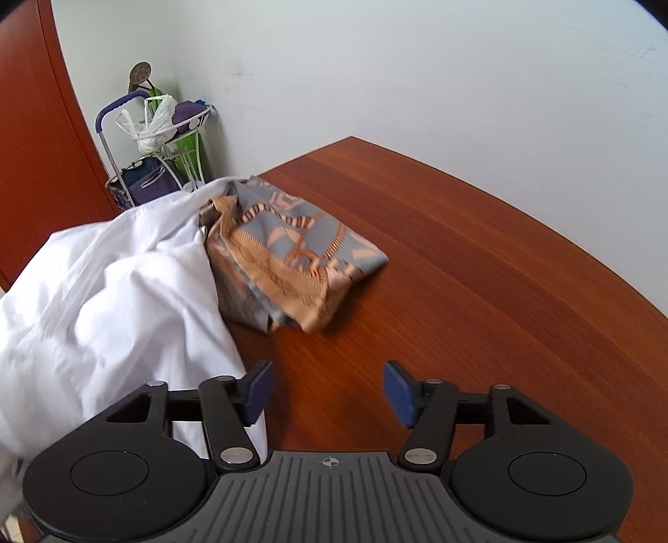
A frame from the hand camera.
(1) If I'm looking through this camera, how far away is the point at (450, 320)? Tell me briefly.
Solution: The depth is 26.9 centimetres.
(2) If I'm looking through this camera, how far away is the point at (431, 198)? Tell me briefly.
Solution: The depth is 39.3 centimetres.
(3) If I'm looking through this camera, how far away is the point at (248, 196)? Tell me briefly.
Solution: The depth is 44.5 centimetres.
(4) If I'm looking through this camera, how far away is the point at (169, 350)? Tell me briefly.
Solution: The depth is 19.3 centimetres.
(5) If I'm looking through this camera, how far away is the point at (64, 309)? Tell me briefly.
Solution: The depth is 20.8 centimetres.
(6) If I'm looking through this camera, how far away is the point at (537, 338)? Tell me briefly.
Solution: The depth is 24.1 centimetres.
